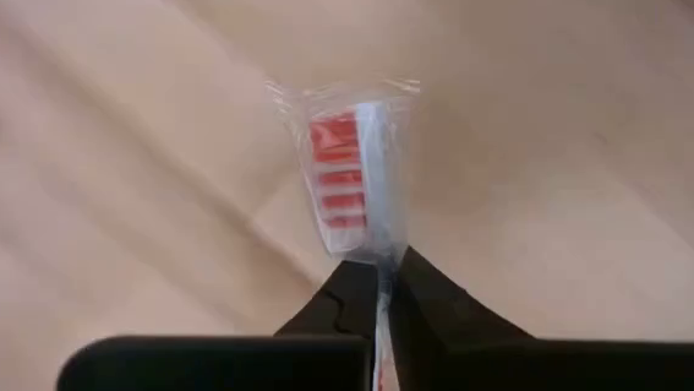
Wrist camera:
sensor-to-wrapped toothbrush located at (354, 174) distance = 0.120 metres.
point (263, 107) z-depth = 0.134 metres.
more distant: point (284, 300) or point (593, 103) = Point (284, 300).
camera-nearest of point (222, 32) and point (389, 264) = Point (389, 264).
